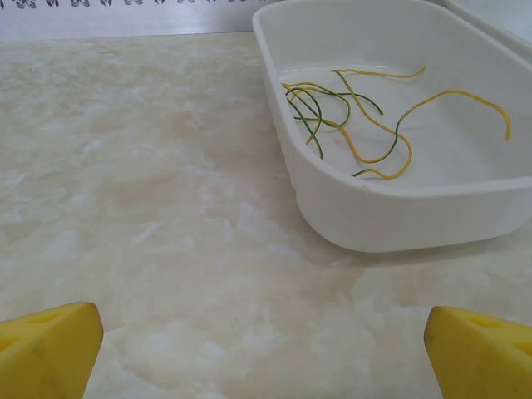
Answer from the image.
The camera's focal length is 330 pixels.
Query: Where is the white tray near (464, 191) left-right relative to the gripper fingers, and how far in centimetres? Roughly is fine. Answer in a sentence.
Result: The side offset from the fingertips to the white tray near (464, 191) works out to 8 cm to the right.
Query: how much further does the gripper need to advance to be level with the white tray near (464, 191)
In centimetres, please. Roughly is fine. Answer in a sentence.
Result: The remaining forward travel before the fingers are even with the white tray near (464, 191) is 5 cm.
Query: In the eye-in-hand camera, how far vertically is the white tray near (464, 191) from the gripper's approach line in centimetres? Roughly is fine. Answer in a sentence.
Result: According to the wrist camera, the white tray near (464, 191) sits relative to the claw's center line at 2 cm up.
